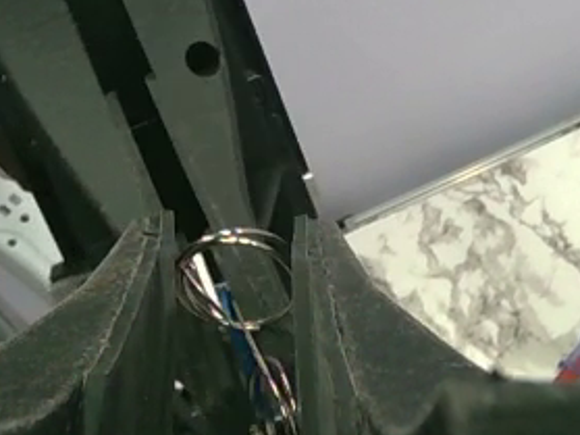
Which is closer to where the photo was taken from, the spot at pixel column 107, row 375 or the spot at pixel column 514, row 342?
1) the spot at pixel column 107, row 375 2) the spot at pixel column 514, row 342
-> 1)
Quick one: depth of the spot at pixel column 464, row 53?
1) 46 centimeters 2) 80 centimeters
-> 2)
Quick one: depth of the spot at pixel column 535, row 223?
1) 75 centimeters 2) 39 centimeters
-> 1)
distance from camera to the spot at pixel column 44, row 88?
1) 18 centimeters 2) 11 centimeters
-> 1)
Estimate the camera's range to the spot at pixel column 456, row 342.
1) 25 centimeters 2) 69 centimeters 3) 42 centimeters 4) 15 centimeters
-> 2)
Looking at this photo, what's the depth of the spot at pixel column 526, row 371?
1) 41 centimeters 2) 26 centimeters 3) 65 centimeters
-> 3)
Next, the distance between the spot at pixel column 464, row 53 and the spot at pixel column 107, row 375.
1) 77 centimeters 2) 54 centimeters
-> 1)
